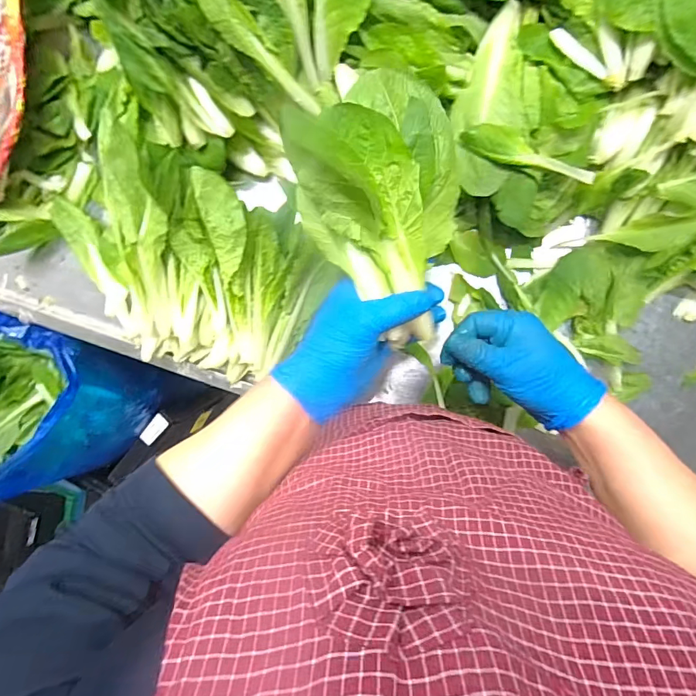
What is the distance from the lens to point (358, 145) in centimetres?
32.2

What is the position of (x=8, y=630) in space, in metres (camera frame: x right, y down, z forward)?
(-0.177, 0.147, 0.231)

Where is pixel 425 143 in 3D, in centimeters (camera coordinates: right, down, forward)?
(5.5, -14.5, 31.6)

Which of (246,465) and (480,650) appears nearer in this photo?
(480,650)

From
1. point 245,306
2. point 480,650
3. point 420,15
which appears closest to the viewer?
point 480,650

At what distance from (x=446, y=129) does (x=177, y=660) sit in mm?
373

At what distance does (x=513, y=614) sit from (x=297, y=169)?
290mm

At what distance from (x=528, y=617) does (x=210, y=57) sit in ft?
1.70

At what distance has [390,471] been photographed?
12.08 inches

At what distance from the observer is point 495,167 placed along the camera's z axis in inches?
17.14

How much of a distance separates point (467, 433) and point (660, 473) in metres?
0.14

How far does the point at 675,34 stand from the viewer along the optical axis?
0.35 meters

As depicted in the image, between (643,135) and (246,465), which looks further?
(643,135)

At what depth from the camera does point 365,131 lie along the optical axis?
317 millimetres

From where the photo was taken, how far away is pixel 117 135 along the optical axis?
0.45 metres

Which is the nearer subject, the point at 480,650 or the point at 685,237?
the point at 480,650

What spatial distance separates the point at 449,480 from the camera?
11.32 inches

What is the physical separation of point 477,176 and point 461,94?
3.10 inches

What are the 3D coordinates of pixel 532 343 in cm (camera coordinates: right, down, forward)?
(14.9, -0.4, 36.0)

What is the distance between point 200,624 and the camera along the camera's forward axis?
0.589 ft

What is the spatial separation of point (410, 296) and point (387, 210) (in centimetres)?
6.9

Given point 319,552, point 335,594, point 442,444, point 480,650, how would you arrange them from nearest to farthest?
1. point 480,650
2. point 335,594
3. point 319,552
4. point 442,444

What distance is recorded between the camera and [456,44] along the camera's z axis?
0.43 m
